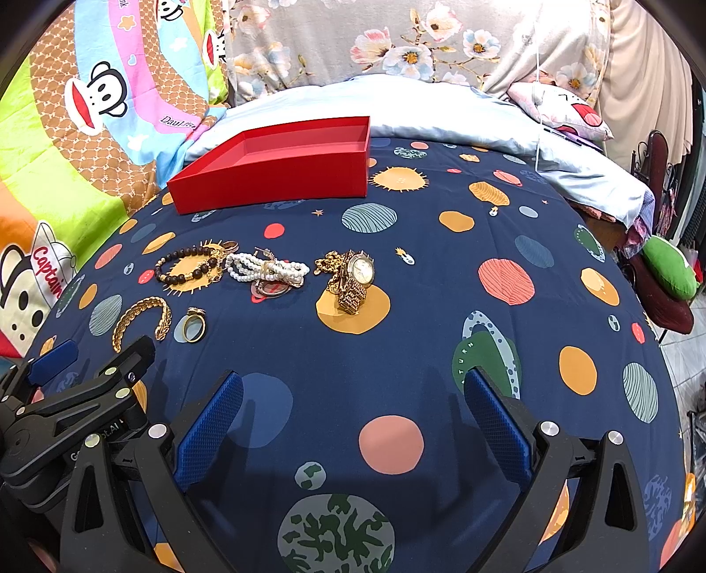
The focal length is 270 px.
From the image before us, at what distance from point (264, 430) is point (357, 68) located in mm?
1311

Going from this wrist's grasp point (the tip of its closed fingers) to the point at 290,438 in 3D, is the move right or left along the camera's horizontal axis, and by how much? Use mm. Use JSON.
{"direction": "left", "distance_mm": 32}

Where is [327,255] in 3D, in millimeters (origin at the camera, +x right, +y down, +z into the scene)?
(-20, -31, 207)

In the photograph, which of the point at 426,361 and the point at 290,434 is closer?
the point at 290,434

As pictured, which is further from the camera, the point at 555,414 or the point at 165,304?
the point at 165,304

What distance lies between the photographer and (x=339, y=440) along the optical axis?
0.381 ft

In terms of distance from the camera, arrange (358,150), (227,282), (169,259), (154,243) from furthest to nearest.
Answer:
(358,150)
(154,243)
(169,259)
(227,282)

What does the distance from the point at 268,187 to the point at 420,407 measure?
0.251 meters

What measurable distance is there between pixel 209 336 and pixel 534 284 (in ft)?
0.773

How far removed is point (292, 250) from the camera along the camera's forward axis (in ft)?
0.712

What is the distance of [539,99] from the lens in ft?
1.113

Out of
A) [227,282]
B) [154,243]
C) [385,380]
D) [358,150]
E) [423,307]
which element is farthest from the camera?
[358,150]

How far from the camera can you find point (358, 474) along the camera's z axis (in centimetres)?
10.4

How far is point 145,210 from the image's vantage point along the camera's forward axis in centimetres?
33.5

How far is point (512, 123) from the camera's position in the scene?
542mm

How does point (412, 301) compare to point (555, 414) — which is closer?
point (555, 414)

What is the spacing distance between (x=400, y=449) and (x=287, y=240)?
0.184 m

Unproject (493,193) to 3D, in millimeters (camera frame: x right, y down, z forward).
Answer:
(165, -123, 279)

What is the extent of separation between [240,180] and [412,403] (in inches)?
10.44

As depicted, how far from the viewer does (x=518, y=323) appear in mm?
154

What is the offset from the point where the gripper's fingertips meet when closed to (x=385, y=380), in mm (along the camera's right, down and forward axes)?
(15, 6, 7)

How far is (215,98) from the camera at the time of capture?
73.9 cm

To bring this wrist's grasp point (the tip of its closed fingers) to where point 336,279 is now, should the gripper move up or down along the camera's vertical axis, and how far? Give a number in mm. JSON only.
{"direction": "up", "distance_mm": 48}

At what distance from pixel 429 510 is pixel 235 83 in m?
1.365

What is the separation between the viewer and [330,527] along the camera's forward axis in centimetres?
8.7

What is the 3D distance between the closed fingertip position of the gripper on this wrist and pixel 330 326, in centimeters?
4.1

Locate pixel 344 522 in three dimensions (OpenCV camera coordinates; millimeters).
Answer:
(-4, 97, 89)
